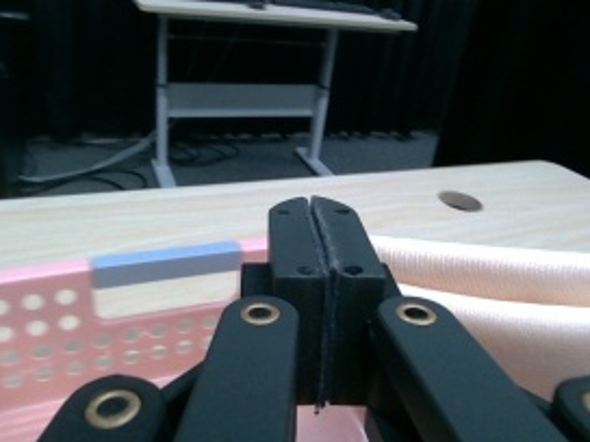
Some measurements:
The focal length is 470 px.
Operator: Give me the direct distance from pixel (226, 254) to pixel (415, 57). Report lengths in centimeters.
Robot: The distance is about 264.0 cm.
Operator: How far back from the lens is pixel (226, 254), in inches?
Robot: That's 10.2 in.
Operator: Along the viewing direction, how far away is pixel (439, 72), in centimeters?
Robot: 273.5 cm from the camera.
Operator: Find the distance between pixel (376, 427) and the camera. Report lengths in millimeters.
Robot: The camera is 78 mm from pixel (376, 427).
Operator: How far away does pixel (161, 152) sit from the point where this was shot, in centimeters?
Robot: Close to 202.4 cm.
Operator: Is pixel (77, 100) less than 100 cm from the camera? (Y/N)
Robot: N
